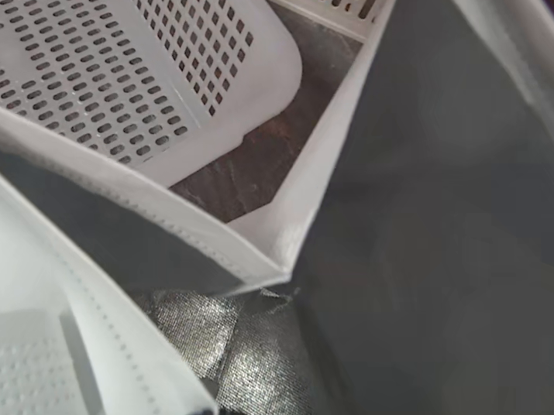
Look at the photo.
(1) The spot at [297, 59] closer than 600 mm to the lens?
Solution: yes
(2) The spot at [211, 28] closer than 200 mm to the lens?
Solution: no
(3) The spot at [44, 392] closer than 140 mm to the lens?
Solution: yes
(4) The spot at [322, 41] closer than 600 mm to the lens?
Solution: yes
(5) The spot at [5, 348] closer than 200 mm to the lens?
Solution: yes
